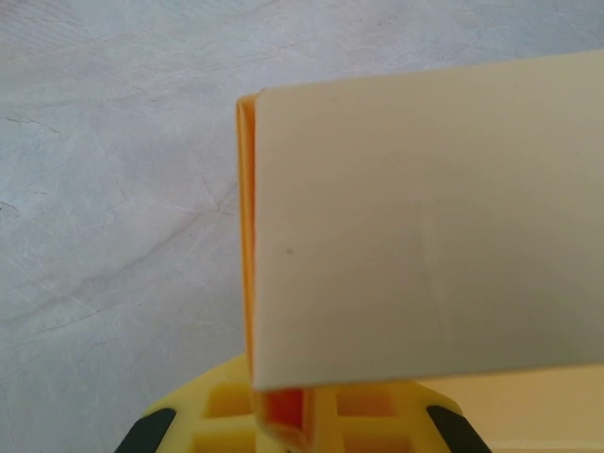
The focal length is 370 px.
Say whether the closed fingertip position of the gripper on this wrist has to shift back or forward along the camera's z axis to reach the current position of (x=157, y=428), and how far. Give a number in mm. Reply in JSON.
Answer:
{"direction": "back", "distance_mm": 36}

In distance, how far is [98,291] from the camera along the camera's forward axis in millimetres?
168

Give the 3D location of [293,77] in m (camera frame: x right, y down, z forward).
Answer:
(-0.002, -0.087, 0.214)

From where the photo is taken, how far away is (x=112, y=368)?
0.490 feet

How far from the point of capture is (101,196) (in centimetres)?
19.6

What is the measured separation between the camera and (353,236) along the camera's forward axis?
48 millimetres

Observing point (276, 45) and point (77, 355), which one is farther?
point (276, 45)

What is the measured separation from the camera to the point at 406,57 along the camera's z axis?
0.207 meters

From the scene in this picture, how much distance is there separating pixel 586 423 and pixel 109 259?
19.5 cm

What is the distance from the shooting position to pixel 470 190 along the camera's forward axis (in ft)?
0.156

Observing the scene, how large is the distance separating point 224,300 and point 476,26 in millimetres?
204

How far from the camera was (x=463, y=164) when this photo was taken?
0.048 meters

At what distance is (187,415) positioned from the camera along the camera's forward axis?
0.060 m

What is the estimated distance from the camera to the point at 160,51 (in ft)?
0.820

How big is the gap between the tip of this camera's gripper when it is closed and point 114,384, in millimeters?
95

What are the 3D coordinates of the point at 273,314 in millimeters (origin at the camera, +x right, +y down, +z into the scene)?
(-3, 11, 46)

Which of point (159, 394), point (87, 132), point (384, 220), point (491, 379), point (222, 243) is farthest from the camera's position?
point (87, 132)

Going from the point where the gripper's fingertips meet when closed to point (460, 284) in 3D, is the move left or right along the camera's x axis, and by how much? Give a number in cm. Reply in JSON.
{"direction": "right", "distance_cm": 1.9}

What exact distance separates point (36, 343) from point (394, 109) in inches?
7.15

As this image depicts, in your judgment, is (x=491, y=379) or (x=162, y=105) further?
(x=162, y=105)

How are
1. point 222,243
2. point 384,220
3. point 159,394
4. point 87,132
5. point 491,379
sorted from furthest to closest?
1. point 87,132
2. point 222,243
3. point 159,394
4. point 491,379
5. point 384,220

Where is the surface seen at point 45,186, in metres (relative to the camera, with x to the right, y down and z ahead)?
(-0.141, -0.023, 0.206)

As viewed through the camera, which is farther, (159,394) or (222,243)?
(222,243)

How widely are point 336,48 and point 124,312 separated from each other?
0.185 metres

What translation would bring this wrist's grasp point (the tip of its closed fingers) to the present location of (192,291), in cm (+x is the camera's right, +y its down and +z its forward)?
(-4.6, -0.8, 6.7)

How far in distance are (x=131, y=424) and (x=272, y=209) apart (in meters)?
0.130

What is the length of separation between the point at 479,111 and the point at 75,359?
6.80 inches
